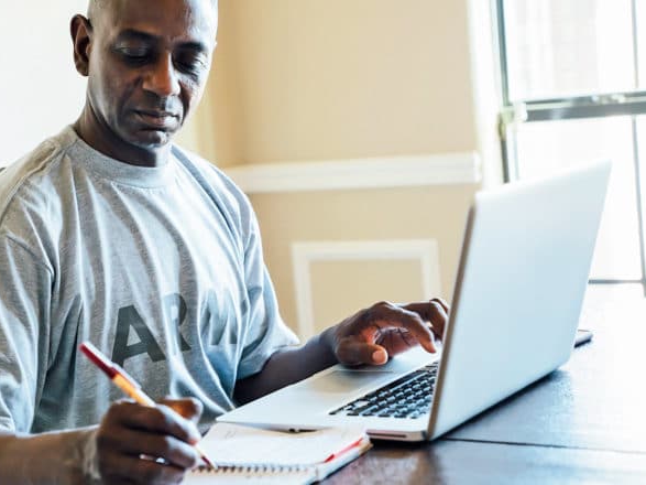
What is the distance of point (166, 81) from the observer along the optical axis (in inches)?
55.2

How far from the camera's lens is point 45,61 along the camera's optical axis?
2.47 m

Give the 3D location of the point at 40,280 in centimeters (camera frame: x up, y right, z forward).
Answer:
(-4, -32, 129)

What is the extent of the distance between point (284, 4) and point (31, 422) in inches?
79.9

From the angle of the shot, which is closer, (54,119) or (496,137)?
(54,119)

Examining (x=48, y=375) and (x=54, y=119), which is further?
(x=54, y=119)

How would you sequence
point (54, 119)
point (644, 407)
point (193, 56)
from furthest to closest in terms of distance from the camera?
point (54, 119) → point (193, 56) → point (644, 407)

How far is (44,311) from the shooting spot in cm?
129

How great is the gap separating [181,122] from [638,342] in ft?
2.17

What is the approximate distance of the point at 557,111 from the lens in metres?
2.96

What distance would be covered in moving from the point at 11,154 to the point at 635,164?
1.53 metres

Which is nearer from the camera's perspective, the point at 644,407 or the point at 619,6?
the point at 644,407

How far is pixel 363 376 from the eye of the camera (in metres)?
1.40

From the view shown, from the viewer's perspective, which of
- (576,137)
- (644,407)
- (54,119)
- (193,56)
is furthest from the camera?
(576,137)

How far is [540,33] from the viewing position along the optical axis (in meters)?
2.95

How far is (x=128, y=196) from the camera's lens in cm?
148

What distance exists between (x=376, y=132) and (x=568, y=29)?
1.82ft

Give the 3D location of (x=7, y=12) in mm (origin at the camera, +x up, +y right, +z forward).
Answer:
(478, -658, 2364)

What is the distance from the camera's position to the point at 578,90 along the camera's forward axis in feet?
9.63

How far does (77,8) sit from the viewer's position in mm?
2578

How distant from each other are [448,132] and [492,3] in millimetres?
368

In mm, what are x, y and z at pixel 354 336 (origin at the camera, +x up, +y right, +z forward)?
(-120, 41, 1449)

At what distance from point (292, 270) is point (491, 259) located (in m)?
2.11
